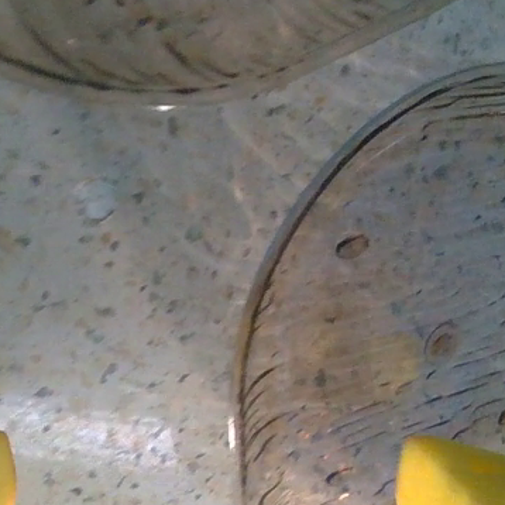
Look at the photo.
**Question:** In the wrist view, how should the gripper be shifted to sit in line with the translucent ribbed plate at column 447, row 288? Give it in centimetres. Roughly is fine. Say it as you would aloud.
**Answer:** six centimetres to the right; zero centimetres up

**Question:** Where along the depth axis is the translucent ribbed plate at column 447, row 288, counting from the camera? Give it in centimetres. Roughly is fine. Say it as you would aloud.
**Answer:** fourteen centimetres

